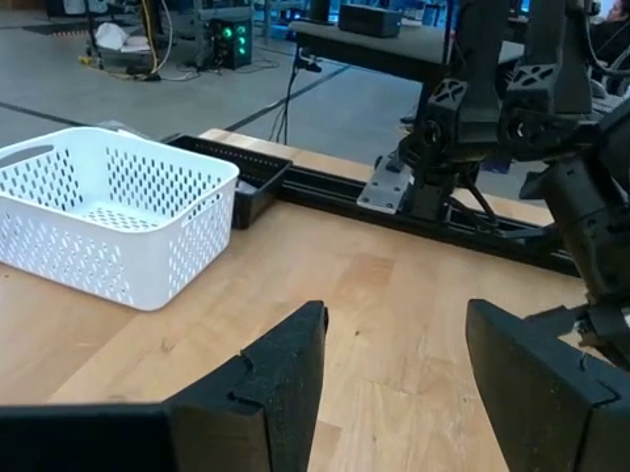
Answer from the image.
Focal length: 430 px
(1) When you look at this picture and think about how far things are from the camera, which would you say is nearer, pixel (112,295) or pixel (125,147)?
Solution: Pretty sure it's pixel (112,295).
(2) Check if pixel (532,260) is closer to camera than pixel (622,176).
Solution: No.
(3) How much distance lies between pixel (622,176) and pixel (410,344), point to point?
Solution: Around 8.2 inches, point to point.
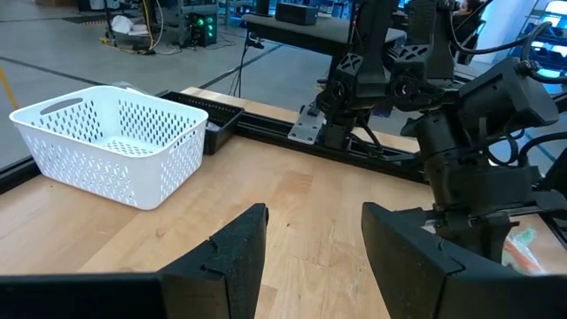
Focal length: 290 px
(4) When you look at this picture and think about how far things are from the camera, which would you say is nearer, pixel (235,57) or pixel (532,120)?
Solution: Pretty sure it's pixel (532,120).
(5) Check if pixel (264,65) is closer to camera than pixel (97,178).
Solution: No.
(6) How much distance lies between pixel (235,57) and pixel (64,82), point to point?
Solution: Around 83.9 inches, point to point.
